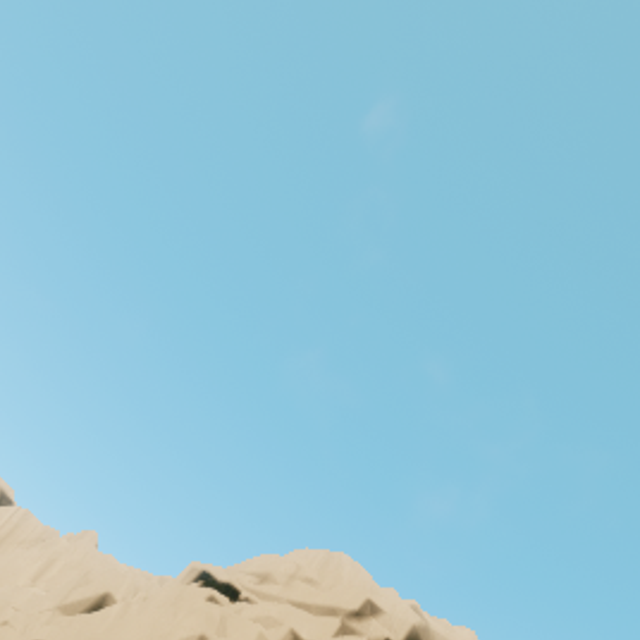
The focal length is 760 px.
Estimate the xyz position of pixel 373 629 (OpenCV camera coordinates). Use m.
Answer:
(1.42, 7.95, 18.58)

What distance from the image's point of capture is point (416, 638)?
1913 centimetres

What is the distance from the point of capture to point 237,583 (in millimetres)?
18899

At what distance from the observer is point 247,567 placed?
20.2 meters

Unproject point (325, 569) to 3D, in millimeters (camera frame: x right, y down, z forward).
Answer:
(203, 7102, 20734)

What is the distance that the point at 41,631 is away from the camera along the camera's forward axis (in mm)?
15846

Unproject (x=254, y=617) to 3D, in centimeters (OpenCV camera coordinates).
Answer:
(-159, 741, 1784)

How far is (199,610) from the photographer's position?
17.0m

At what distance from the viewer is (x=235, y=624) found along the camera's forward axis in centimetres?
1715

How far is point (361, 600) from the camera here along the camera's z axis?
19076 millimetres

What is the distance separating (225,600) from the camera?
18.2 metres

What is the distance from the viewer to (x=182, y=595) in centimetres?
1800
